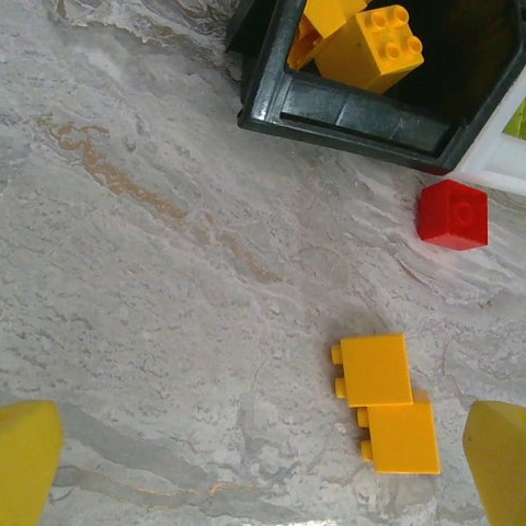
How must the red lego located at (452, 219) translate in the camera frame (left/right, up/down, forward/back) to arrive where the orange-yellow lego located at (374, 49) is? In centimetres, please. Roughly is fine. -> left 5 cm, up 8 cm and back 3 cm
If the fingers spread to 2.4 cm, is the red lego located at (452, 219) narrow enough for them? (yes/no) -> no
